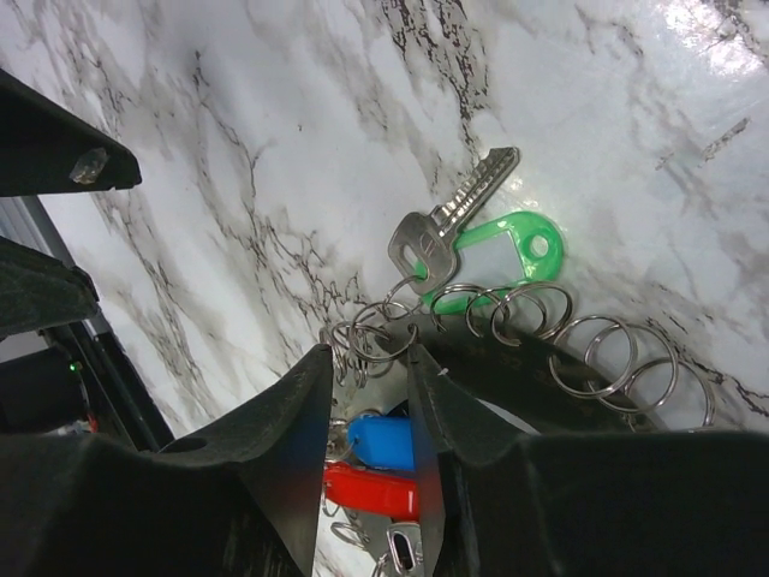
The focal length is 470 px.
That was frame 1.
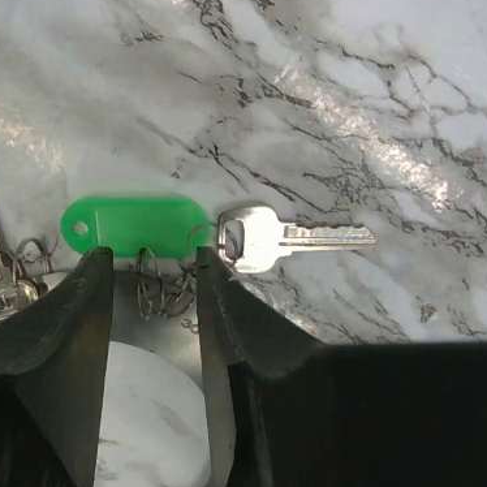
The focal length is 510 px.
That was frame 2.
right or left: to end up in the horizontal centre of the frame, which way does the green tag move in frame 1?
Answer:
Left
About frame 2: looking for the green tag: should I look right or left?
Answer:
Left
